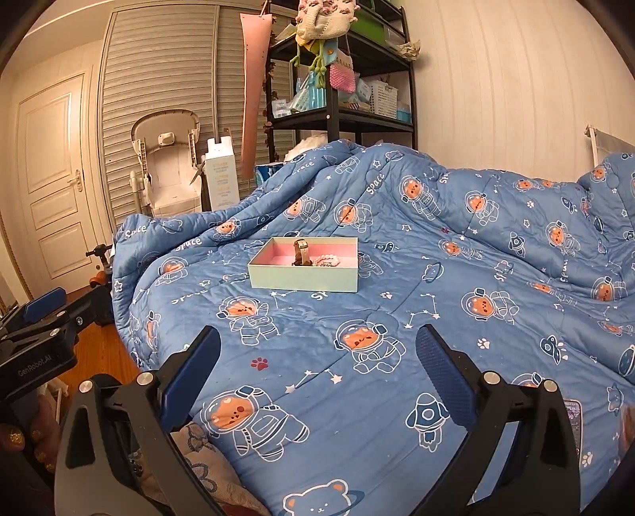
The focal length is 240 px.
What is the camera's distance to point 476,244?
1.762 ft

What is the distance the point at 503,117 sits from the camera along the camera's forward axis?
0.885 metres

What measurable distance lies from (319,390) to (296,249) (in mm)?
338

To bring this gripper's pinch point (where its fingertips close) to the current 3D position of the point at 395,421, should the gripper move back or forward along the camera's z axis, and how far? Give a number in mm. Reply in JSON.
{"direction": "forward", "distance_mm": 62}

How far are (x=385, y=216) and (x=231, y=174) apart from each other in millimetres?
579

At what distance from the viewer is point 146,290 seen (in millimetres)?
442

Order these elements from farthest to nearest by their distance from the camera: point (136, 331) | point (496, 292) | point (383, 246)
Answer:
point (383, 246) > point (136, 331) > point (496, 292)

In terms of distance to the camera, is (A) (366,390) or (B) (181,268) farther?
(B) (181,268)

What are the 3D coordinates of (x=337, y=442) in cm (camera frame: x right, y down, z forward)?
(1.9, 17.2, 17.7)

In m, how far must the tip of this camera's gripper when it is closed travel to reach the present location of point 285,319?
0.243

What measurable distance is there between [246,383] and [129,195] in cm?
162.6

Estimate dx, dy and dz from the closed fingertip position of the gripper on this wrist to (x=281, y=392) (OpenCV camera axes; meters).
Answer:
(-0.039, 0.111, 0.104)

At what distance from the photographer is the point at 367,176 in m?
0.632

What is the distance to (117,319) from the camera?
1.404 feet

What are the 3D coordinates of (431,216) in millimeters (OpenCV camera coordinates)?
(309, -107, 601)

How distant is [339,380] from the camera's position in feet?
0.821

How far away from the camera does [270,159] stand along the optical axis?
126.3 cm

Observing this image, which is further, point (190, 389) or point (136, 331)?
point (136, 331)

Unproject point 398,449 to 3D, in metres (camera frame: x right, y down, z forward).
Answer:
(0.074, 0.177, 0.161)

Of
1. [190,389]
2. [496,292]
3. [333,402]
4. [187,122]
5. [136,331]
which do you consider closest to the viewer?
[190,389]

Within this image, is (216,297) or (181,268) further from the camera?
(181,268)

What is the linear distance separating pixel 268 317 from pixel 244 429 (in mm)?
190

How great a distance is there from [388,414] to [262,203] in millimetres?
599

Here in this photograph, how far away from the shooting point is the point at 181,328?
323mm

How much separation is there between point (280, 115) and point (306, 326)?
1138mm

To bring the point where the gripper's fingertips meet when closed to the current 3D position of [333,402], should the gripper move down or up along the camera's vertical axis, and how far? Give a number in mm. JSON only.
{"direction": "down", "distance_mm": 116}

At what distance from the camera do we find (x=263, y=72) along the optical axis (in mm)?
984
